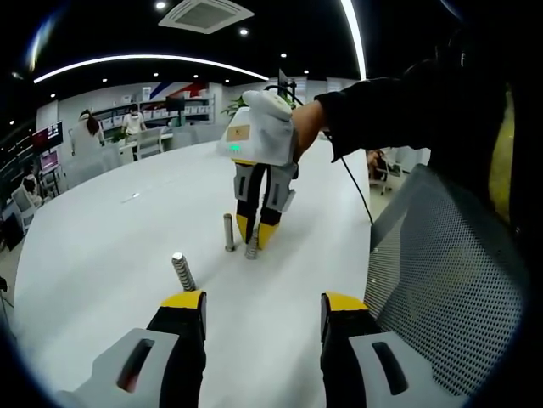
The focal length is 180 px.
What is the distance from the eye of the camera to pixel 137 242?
0.833 feet

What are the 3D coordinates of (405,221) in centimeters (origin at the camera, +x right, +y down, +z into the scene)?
(23.0, 1.7, 23.5)

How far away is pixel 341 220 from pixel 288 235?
126mm

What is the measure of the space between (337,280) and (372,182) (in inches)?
125.27

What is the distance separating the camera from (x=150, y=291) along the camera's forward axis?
17.6cm

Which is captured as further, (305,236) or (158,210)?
(158,210)

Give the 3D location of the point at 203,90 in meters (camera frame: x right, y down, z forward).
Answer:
(-2.276, -4.228, 5.003)

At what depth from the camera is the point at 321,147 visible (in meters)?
1.254

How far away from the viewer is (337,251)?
26.5cm

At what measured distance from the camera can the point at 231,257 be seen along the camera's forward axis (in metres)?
0.247

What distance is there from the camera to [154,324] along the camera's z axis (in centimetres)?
6.3

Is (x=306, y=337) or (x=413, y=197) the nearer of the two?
(x=306, y=337)

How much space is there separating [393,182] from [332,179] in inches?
137.80

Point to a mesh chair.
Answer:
(441, 280)

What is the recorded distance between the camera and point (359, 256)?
25.3 cm

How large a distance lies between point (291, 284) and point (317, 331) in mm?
71

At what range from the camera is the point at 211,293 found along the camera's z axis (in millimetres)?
191

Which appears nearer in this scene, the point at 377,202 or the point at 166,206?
the point at 166,206
